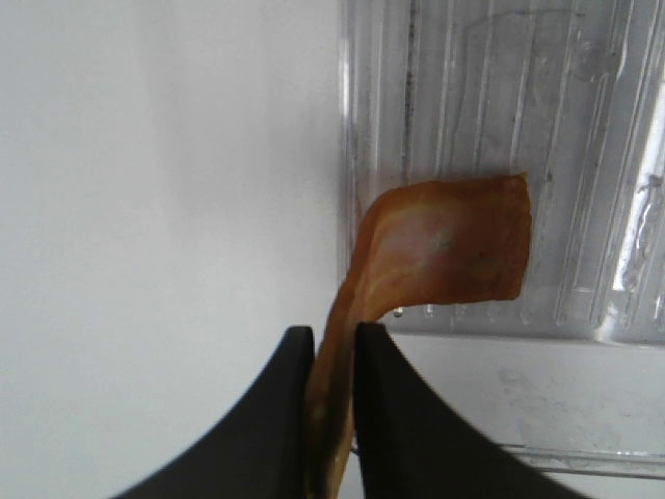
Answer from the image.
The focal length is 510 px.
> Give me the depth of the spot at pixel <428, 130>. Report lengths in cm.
The depth is 15.6 centimeters.
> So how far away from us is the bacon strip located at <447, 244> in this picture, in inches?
6.5 inches, roughly.
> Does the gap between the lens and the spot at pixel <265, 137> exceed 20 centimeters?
No
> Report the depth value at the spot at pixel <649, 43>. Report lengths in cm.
Around 14.1 centimeters.
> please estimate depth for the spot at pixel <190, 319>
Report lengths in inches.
7.5 inches or so.
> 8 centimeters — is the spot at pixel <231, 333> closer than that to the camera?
No
